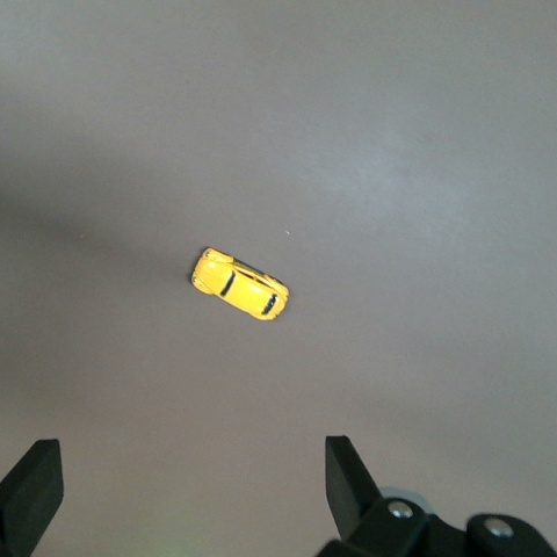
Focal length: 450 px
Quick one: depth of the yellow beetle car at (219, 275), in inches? 18 inches
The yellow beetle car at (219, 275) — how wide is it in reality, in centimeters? 4 centimeters
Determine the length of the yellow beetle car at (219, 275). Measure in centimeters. 10 centimeters
